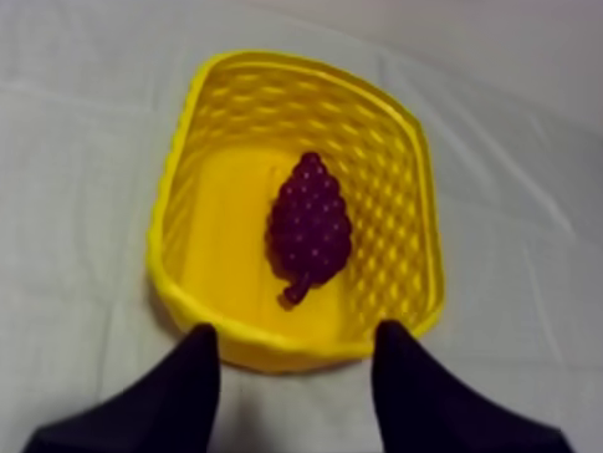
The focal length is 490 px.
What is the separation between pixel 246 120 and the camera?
1.291 feet

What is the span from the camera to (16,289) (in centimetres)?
30.0

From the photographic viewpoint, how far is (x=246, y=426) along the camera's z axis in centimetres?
31.4

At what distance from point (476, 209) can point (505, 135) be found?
0.500 feet

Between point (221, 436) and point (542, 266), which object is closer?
point (221, 436)

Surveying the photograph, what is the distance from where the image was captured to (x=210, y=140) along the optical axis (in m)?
0.394

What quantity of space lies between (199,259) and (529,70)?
1.675ft

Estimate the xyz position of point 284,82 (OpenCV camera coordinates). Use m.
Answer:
(-0.014, -0.113, 0.369)

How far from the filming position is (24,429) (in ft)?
0.844

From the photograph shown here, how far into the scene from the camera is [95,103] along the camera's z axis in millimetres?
397

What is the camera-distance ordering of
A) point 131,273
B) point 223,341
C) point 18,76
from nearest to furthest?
point 223,341, point 131,273, point 18,76

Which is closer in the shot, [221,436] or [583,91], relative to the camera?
[221,436]

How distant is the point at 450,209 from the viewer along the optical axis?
18.78 inches

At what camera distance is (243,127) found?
40.1 centimetres

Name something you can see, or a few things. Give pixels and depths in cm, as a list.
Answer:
- yellow plastic lattice basket (388, 181): 38.0 cm

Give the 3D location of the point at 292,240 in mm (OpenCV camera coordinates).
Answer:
(-6, 11, 357)

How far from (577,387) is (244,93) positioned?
1.414 feet

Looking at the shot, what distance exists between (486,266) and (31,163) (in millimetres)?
430
